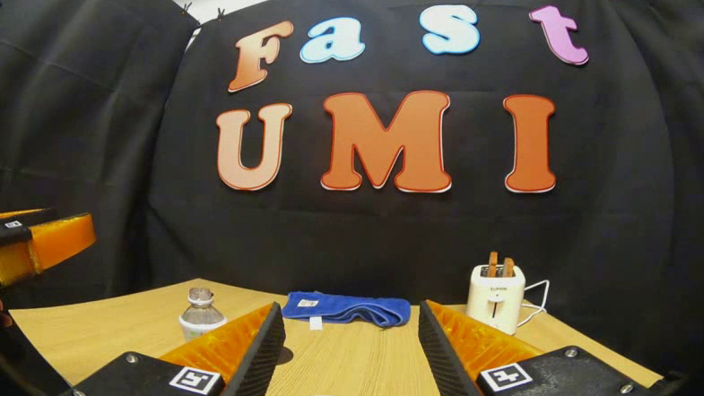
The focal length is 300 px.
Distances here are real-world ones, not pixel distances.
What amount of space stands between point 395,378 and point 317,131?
728 mm

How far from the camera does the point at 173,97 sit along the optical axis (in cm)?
99.4

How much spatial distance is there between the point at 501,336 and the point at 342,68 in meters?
0.904

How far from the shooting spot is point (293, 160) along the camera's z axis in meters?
0.823

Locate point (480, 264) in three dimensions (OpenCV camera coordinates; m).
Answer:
(0.334, 0.202, 0.674)

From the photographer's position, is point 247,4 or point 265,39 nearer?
point 265,39

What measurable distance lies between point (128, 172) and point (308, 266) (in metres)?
0.740

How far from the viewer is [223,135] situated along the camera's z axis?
0.877 meters

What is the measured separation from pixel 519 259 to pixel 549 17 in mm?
925

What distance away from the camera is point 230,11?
1.053m

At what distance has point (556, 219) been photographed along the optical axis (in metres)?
0.602

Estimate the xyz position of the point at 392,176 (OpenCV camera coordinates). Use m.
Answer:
(0.106, -0.065, 0.741)

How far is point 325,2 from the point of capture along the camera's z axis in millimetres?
877

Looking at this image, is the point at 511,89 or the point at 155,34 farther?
the point at 155,34

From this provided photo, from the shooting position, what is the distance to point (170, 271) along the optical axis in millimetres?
904

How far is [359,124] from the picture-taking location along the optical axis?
2.531ft

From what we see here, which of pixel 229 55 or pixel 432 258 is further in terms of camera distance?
pixel 229 55

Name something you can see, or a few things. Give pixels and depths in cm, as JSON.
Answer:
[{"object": "white toaster", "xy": [496, 297], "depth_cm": 46.6}, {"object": "bottle", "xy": [202, 314], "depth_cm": 25.2}, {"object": "folded blue cloth", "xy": [344, 308], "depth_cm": 64.9}]
